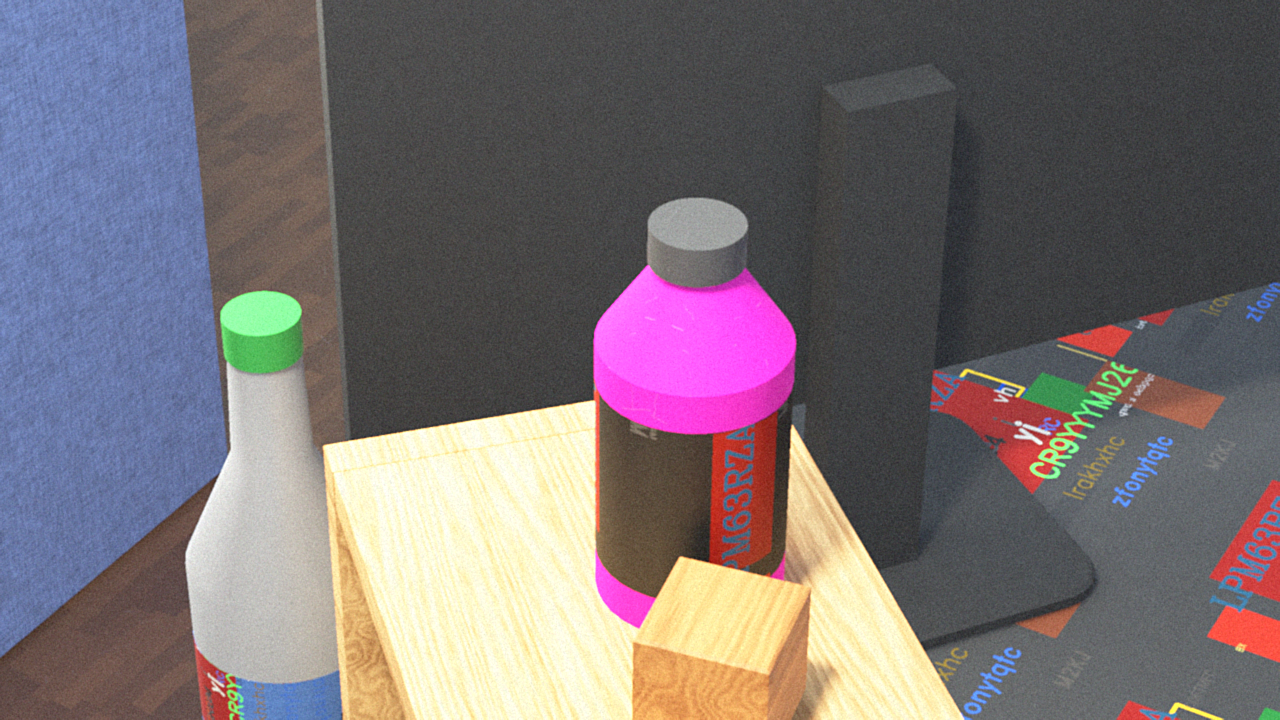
<question>Is the bottle located at x=266, y=536 in front of the block located at x=721, y=647, as seen from the camera?</question>
<answer>no</answer>
<question>Estimate the distance between the camera and the spot at pixel x=856, y=210. Roughly is fine.</question>
<answer>1.2 meters</answer>
<question>what depth is the spot at pixel x=104, y=546 at
Roughly is fine.</question>
<answer>2.7 meters</answer>
<question>Can you tell how far the monitor located at x=849, y=194 is from the camera? Roughly is fine.</question>
<answer>1.2 meters</answer>
<question>What is the Euclidean distance between the block located at x=721, y=647 and the bottle located at x=266, y=536? Roughly is fine.</question>
<answer>0.3 meters</answer>
<question>Distance, the spot at pixel x=128, y=245 to the monitor located at x=849, y=194? Roughly is fine.</question>
<answer>1.5 meters</answer>
<question>How far does the camera sit from the spot at pixel x=1027, y=302? Roughly is fine.</question>
<answer>1.3 meters</answer>
<question>what depth is the spot at pixel x=388, y=618 at
Roughly is fine.</question>
<answer>0.9 meters</answer>
